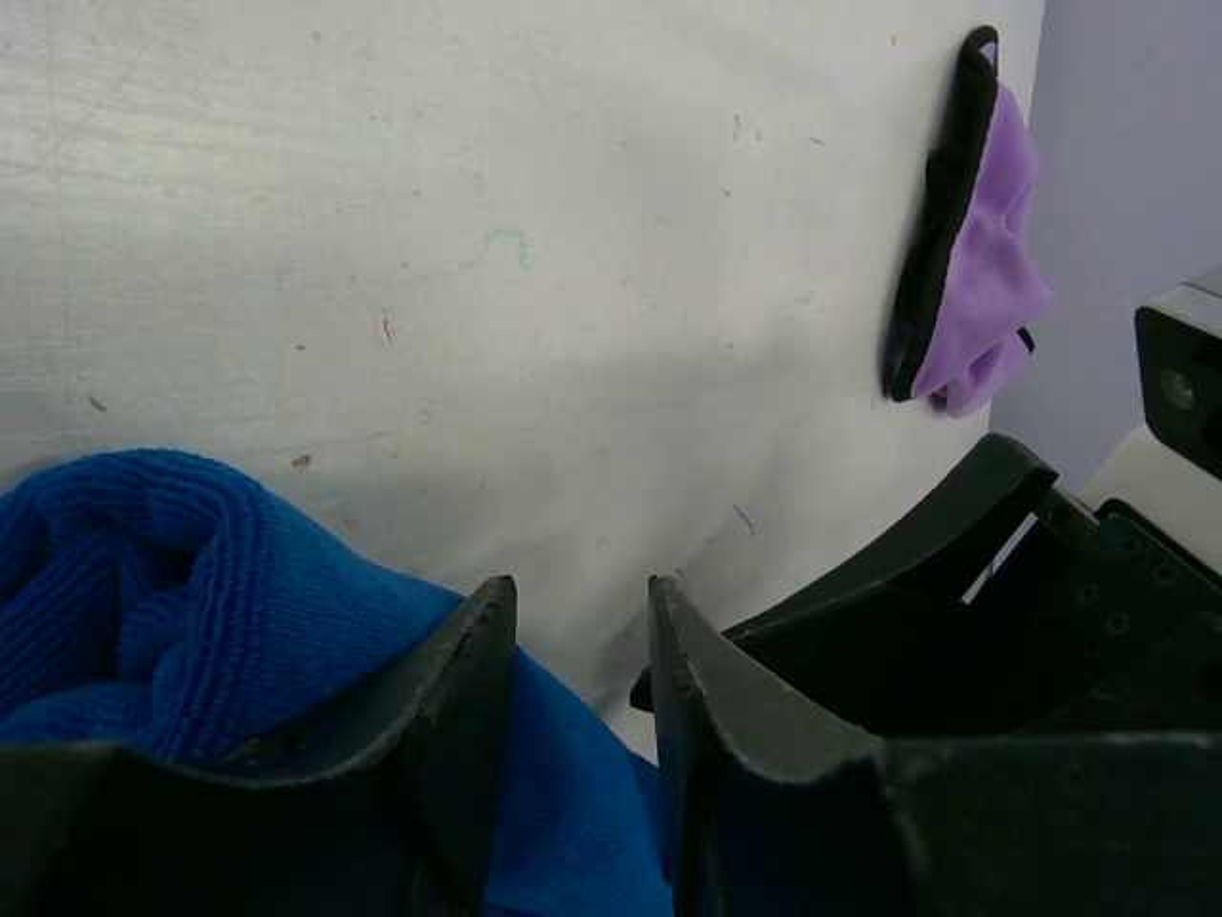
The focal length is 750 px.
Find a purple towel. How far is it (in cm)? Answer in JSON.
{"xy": [974, 287], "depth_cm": 37.0}
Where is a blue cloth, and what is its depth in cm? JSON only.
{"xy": [180, 612], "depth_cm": 9.6}
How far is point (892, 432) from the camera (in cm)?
40.8
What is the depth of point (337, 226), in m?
0.130
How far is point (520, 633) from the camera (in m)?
0.187
